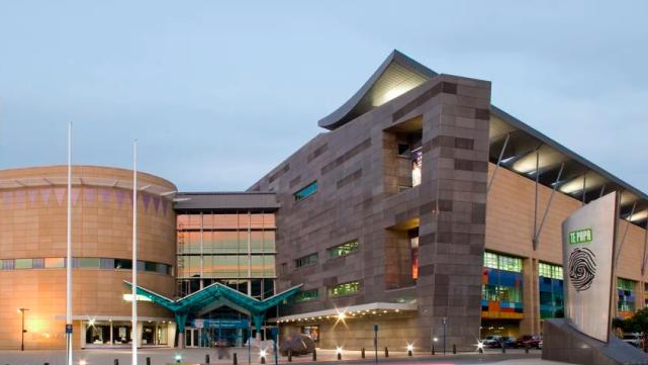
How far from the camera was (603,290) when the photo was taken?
40295mm

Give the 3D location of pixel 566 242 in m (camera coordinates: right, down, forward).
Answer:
(13.12, 3.23, 43.18)

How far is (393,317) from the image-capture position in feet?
253

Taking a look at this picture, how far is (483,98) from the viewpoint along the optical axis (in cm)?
7216

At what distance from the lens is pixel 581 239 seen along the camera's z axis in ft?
137

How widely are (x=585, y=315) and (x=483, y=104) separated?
33.7m

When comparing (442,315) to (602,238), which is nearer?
(602,238)

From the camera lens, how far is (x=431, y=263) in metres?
70.5

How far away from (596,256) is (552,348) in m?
6.71

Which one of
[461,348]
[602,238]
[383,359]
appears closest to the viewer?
[602,238]

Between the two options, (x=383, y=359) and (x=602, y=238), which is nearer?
(x=602, y=238)

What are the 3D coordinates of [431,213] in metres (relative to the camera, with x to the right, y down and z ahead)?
(9.62, 2.82, 71.43)

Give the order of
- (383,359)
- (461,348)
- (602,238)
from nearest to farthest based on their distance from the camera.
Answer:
(602,238) → (383,359) → (461,348)

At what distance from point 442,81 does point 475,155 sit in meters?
7.34

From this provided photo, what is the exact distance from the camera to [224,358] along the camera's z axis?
63372mm

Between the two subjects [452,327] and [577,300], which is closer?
[577,300]

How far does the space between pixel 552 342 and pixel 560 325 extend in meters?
1.44

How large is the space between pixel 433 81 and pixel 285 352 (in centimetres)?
2727

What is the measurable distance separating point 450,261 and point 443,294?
9.89 feet

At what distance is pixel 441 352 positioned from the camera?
68173 millimetres

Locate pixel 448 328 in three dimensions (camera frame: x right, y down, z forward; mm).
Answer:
(10984, 12867, 70213)

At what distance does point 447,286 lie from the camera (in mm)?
70318

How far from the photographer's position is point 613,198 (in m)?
39.9
